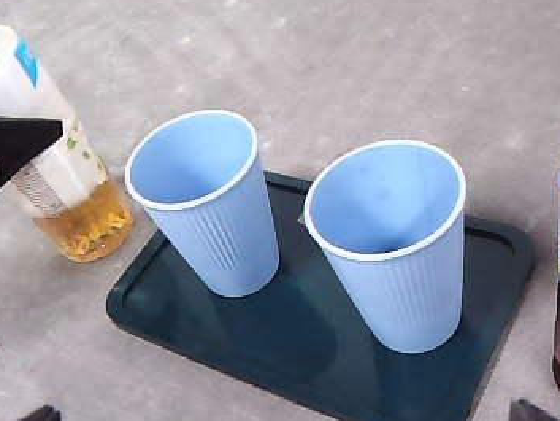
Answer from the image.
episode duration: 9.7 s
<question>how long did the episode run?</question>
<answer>The episode ran for 9.7 s.</answer>
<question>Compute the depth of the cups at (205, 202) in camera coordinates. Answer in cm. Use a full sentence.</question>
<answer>The camera is separated from the cups at (205, 202) by 40.9 centimeters.</answer>
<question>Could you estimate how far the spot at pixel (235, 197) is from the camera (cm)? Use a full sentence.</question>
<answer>The image puts the spot at pixel (235, 197) at a depth of 41.9 centimeters.</answer>
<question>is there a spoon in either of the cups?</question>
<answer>No, no spoon in either.</answer>
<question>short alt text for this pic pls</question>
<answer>Two blue cups on a dark tray</answer>
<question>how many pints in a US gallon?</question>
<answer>There are 8 US pints in a US gallon.</answer>
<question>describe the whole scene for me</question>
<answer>Two light blue cups with white rims stand upright on a dark green rectangular tray. The tray sits on a grey surface, with a bottle holding some amber liquid at the left. Dark parts, probably of the gripper, poke in at the edges of the frame.</answer>
